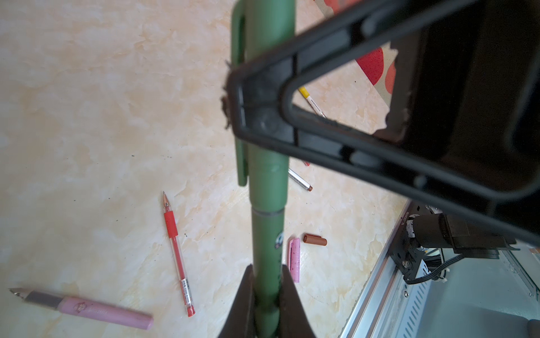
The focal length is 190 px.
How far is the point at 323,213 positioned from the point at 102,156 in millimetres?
338

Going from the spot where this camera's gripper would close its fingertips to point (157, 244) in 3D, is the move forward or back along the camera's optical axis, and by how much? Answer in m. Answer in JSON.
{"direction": "forward", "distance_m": 0.134}

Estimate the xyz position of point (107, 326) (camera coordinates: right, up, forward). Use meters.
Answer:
(-0.158, -0.151, 0.189)

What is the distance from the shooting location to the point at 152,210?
0.236 meters

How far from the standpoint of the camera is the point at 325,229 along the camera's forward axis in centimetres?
33.4

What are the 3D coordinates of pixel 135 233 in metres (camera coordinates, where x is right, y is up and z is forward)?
(-0.153, -0.075, 0.222)

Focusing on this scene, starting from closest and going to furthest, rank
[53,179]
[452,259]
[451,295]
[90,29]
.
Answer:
[53,179], [90,29], [452,259], [451,295]

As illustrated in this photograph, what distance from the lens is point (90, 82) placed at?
25.3cm

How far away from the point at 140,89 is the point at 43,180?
151 millimetres

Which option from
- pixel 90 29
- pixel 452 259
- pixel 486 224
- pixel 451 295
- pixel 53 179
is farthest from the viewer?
pixel 451 295

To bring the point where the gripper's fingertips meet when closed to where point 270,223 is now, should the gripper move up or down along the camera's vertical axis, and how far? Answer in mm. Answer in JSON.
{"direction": "up", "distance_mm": 33}

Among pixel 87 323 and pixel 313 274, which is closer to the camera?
pixel 87 323

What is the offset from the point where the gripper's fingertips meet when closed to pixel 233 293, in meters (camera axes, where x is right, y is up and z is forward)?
(-0.042, -0.104, 0.150)

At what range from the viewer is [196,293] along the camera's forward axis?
22.8 cm

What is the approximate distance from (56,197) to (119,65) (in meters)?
0.185

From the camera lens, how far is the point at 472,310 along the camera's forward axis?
427mm

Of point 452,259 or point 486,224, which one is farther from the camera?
point 452,259

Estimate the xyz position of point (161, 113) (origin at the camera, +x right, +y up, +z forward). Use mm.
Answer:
(-154, 72, 280)

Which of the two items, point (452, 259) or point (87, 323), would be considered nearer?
point (87, 323)

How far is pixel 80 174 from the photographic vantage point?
21.9cm

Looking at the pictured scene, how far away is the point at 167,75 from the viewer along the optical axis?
303 millimetres

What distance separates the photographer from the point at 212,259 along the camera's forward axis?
0.247 meters

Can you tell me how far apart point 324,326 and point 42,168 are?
0.404 meters

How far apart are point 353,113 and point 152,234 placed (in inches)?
19.02

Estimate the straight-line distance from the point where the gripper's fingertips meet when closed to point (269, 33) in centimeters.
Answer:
9.4

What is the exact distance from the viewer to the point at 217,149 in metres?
0.298

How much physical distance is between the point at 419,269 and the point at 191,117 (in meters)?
0.528
